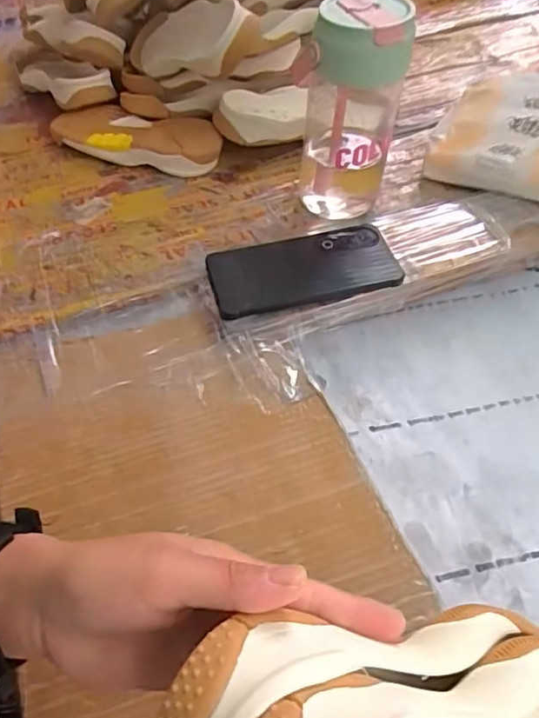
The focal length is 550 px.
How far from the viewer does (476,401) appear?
0.505 metres

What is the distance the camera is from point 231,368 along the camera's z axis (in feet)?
1.534

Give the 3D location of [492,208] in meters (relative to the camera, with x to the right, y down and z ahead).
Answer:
(0.217, -0.149, 0.581)

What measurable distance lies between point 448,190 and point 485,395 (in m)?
0.232

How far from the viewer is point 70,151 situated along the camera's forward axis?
0.647m

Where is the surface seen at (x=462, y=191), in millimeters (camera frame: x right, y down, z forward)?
(196, -173, 604)

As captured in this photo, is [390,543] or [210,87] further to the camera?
[210,87]

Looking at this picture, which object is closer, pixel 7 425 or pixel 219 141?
pixel 7 425

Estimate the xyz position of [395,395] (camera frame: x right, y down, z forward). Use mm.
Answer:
(109, 32, 504)

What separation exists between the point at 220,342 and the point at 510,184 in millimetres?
333

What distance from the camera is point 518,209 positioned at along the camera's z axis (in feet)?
1.895

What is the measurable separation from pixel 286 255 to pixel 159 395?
181 mm

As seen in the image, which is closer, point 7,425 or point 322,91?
point 7,425

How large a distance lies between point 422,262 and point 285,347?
0.161 metres

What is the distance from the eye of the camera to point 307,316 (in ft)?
1.636

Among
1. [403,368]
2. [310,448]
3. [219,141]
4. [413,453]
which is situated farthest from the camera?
[219,141]

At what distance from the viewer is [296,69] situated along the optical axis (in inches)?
20.05

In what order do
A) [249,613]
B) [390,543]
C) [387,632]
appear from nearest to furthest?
[249,613] < [387,632] < [390,543]

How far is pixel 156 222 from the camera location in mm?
578

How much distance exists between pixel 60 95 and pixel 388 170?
1.342ft

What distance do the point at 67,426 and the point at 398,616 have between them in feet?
0.981

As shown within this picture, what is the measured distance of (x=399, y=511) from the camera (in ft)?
1.415

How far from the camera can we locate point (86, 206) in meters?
0.589
